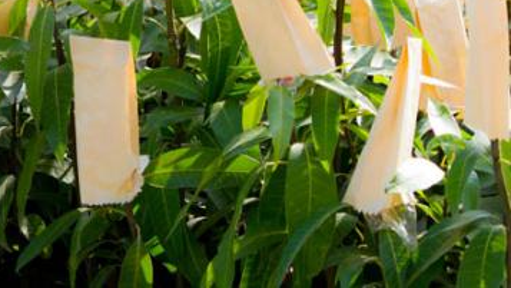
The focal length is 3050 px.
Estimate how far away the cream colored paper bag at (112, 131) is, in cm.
303.9
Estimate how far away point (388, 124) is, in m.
2.942
